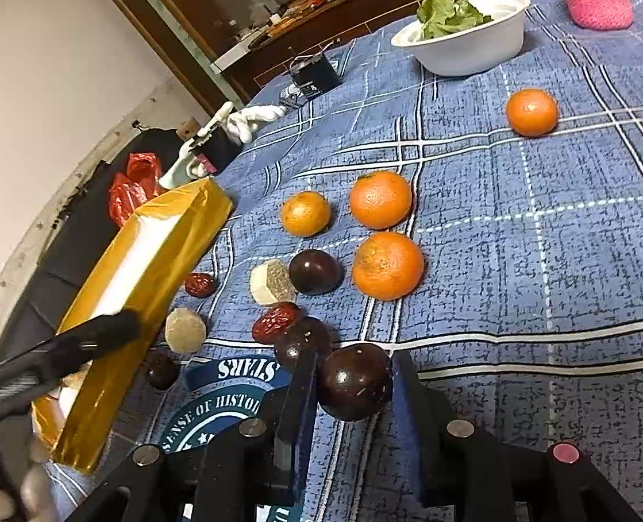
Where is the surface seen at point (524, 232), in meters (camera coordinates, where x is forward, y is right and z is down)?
(0.149, 0.097, -0.014)

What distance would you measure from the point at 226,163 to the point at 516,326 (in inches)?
17.79

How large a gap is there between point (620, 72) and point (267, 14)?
1462mm

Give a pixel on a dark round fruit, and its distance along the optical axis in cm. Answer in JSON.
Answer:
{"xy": [355, 381], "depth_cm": 10.8}

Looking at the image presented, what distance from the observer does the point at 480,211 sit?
174 mm

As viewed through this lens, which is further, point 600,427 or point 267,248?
point 267,248

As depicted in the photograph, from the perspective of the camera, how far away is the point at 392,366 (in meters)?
0.11

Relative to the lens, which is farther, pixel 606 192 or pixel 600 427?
pixel 606 192

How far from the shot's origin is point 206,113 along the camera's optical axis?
1.81 meters

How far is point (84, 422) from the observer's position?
215 millimetres

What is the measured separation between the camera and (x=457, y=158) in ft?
0.71

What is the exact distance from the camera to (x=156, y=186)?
0.91 m

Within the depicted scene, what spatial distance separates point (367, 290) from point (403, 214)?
58 millimetres

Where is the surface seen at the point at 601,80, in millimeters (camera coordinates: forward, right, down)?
(178, 209, -142)

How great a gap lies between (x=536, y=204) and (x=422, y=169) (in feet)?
0.29

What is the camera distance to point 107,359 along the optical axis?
0.775 ft

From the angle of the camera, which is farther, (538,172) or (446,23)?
(446,23)

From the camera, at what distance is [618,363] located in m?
0.09

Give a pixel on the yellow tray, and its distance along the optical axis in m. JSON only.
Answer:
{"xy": [154, 274], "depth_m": 0.277}
